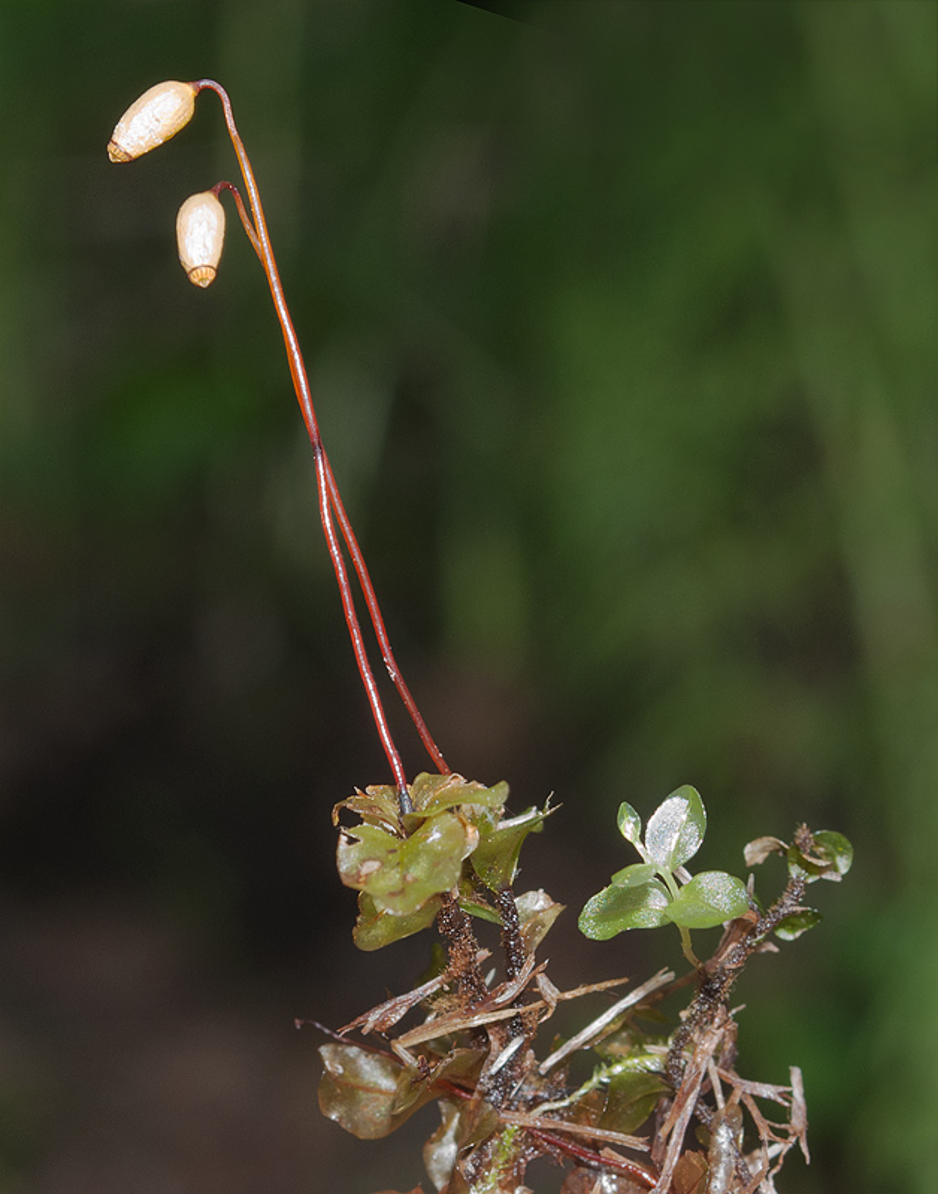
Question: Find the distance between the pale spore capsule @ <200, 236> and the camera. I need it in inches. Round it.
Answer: Approximately 2 inches.

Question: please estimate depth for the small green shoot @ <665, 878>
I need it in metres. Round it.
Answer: Approximately 0.06 metres.

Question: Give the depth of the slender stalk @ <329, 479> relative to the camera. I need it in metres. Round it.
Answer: Approximately 0.06 metres.

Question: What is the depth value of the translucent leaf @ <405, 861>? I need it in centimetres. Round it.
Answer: Approximately 5 centimetres.

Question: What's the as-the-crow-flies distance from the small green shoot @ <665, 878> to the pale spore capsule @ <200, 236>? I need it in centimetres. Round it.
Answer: Approximately 3 centimetres.

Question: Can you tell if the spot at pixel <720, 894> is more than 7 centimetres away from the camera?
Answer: No.

